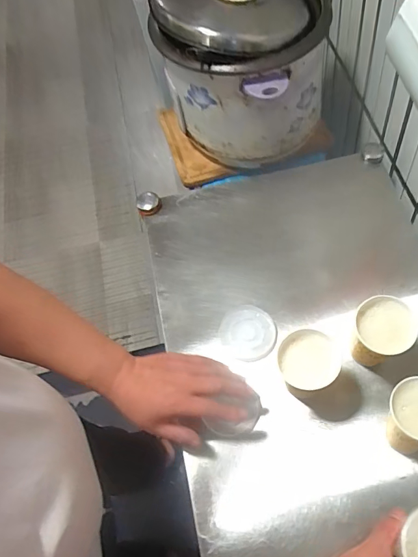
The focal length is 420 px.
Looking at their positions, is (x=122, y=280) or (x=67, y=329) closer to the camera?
(x=67, y=329)

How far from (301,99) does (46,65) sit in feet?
5.21

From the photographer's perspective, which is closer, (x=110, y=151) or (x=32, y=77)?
(x=110, y=151)

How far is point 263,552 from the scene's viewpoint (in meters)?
0.45

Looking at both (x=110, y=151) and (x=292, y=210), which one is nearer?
(x=292, y=210)

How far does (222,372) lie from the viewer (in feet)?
1.65

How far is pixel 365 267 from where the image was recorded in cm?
66.6

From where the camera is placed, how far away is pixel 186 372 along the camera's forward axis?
49.2 centimetres

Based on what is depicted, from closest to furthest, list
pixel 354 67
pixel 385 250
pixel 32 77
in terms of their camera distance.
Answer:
pixel 385 250, pixel 354 67, pixel 32 77

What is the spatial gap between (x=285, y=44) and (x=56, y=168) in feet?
4.00

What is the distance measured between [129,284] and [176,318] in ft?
2.43

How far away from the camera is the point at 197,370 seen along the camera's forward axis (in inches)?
19.62

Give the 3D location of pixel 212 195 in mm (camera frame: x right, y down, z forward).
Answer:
(15, -131, 749)

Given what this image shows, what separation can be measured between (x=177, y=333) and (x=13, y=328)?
0.24 metres

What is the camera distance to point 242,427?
540mm

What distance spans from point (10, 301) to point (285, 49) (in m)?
0.56

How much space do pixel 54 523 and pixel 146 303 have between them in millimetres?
991

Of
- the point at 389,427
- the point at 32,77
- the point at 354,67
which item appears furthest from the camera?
the point at 32,77

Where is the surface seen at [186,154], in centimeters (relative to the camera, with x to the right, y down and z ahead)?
(-3.5, -24.6, 95.0)

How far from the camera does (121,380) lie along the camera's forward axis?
1.585ft

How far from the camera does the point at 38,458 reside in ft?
1.12

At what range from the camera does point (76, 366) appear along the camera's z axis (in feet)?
1.54

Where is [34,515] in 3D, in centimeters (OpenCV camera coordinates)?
(-12.8, 18.1, 31.5)
